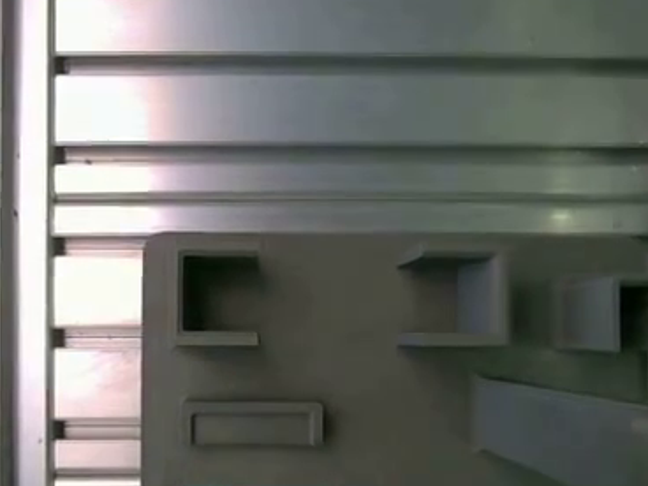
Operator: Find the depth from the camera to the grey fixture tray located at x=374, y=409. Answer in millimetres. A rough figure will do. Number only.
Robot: 298
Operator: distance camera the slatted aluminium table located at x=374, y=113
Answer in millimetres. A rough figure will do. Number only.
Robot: 320
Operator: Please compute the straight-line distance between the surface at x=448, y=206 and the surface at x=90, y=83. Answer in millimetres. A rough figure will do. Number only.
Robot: 166
